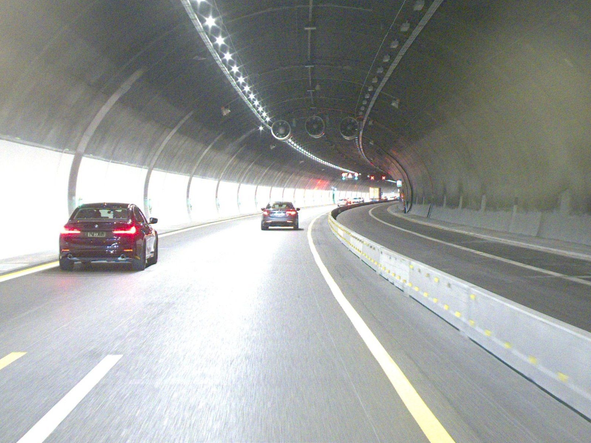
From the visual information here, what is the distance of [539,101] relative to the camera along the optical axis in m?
43.7

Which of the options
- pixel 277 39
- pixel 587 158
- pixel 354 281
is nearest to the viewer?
pixel 354 281

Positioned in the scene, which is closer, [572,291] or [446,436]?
[446,436]

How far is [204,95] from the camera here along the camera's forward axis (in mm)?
58547

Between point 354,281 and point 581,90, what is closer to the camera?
point 354,281

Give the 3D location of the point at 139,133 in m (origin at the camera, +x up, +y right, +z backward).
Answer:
(3.55, -6.33, -51.39)

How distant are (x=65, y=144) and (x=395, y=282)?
1790 cm

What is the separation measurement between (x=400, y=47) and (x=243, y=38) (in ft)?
24.8

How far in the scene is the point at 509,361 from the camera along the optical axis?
1201 centimetres

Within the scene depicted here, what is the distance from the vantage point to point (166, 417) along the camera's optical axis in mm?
9021

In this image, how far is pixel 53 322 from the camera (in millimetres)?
15851

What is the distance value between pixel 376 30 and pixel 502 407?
40.7 metres

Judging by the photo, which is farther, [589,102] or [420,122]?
[420,122]

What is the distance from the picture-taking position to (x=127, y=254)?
2518 cm

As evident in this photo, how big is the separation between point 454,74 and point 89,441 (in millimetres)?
45891

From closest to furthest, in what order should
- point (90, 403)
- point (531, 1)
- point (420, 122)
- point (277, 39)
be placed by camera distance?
point (90, 403), point (531, 1), point (277, 39), point (420, 122)

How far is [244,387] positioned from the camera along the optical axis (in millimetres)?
10401

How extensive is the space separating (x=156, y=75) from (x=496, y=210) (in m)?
22.9

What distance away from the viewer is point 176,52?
43.7m

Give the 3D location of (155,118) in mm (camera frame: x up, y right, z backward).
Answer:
(4225, -5811, -52677)

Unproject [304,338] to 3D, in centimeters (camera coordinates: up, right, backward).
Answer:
(-128, 10, -1407)

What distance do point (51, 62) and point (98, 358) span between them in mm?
19694

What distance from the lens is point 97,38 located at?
33.0 m
